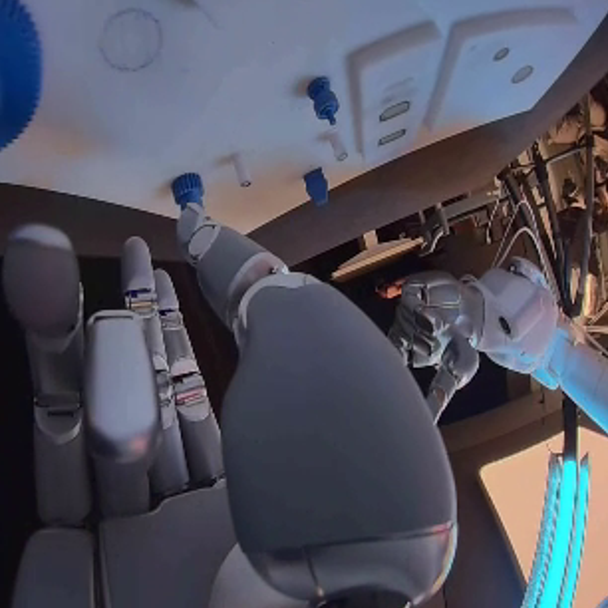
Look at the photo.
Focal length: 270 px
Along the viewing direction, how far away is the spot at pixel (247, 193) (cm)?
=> Estimated at 22.9 centimeters.
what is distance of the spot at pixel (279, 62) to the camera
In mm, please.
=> Its depth is about 110 millimeters.
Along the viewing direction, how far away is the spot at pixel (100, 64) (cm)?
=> 6.4 centimeters, roughly.
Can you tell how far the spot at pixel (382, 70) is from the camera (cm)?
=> That's 12.9 centimeters.
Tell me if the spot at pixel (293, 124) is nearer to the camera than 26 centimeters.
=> yes
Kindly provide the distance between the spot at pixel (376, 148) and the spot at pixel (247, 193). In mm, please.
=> Roughly 119 millimeters.
